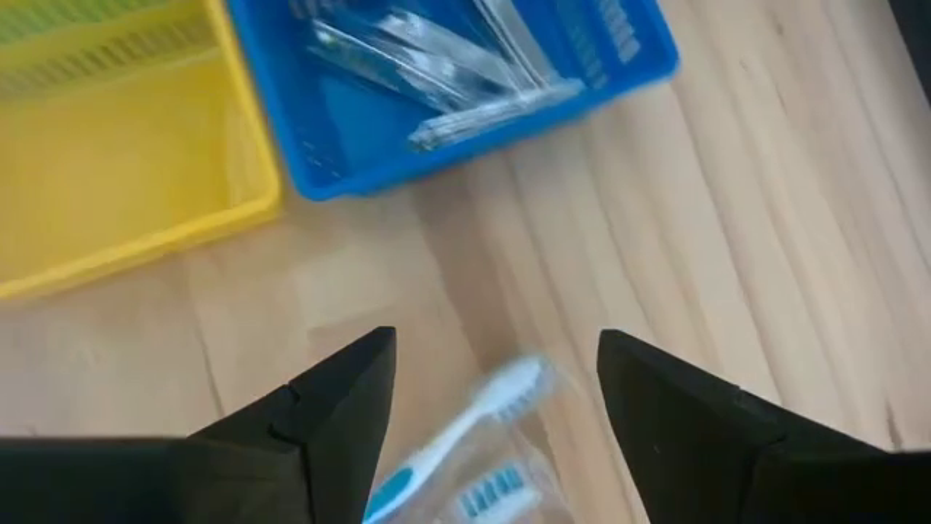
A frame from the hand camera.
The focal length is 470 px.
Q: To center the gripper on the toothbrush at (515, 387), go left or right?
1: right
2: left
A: 1
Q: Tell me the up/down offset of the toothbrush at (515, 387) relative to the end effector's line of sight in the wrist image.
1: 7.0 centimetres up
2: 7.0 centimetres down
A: 2
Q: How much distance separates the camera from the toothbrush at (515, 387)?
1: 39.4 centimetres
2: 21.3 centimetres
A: 2
